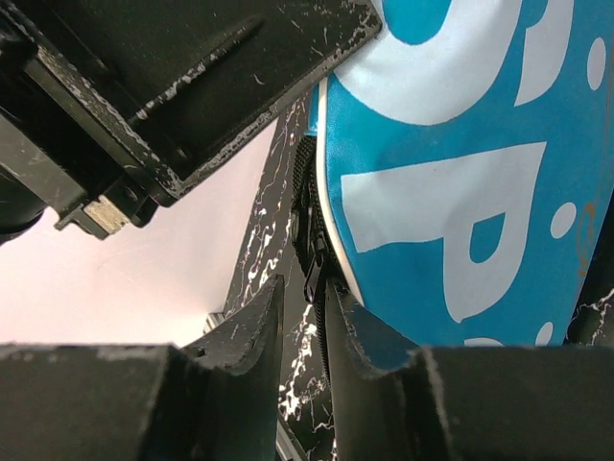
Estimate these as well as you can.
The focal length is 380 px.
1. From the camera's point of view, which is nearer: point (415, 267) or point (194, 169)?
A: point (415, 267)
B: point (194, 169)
B: point (194, 169)
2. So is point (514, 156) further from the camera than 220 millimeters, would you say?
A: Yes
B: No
B: No
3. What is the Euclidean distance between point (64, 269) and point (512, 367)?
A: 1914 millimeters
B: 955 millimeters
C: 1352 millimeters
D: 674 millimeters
D: 674 millimeters
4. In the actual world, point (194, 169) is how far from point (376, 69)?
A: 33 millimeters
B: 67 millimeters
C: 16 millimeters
B: 67 millimeters
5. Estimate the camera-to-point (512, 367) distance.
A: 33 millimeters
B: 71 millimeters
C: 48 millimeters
A: 33 millimeters
